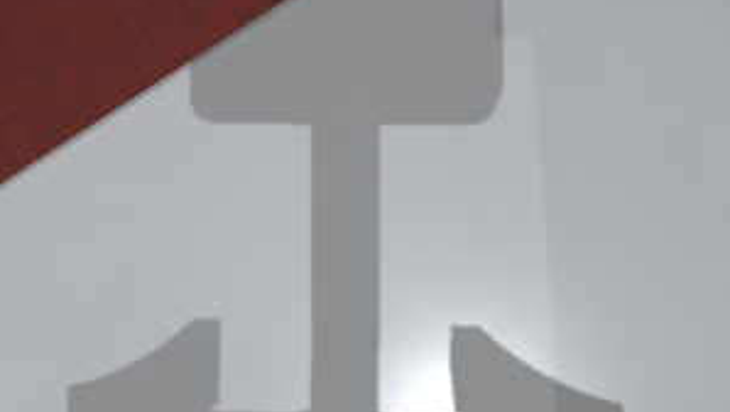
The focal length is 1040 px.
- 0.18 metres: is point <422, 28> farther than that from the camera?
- yes
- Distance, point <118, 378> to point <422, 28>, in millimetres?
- around 123 millimetres
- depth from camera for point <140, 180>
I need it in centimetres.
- around 27.6 centimetres
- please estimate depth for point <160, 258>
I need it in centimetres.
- around 27.5 centimetres
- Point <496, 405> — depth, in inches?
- around 10.6 inches
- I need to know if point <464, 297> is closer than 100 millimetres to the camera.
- no
